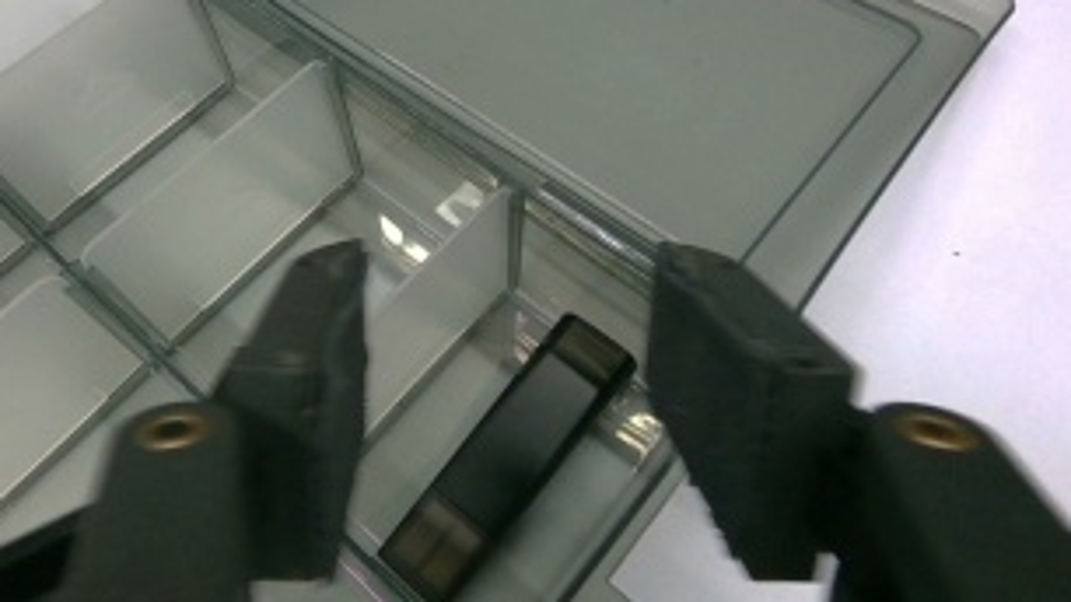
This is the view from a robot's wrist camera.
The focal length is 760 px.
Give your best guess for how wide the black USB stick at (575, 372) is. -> Somewhere near 1.6 cm.
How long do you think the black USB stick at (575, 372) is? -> It's about 6.0 cm long.
